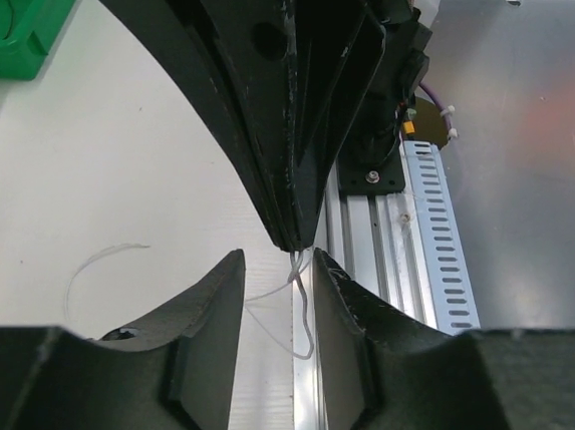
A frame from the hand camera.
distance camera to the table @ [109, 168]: 42.1 cm.
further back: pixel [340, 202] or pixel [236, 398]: Pixel [340, 202].
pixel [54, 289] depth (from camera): 35.4 cm.
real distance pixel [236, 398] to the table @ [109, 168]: 27.0 cm.
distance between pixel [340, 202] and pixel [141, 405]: 37.2 cm.
